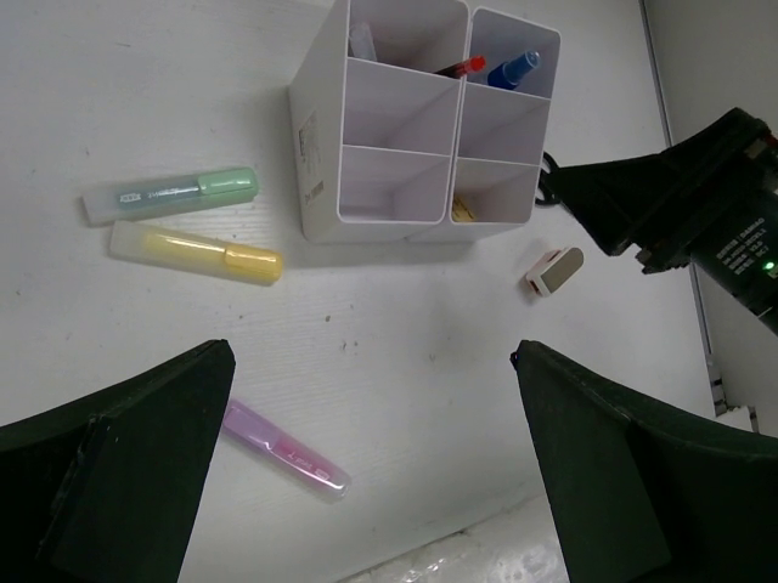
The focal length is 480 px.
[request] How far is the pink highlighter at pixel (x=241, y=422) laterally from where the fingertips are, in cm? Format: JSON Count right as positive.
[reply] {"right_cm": -10.2}
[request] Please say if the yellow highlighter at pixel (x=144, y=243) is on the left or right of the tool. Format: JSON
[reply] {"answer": "left"}
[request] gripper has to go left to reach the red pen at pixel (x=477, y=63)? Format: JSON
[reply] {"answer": false}
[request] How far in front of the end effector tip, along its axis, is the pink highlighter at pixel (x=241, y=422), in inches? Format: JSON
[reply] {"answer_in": 2.5}
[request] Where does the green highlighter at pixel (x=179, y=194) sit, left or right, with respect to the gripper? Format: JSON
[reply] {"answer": "left"}
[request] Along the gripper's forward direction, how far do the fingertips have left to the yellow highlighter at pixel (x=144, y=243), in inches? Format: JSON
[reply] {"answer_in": 6.0}
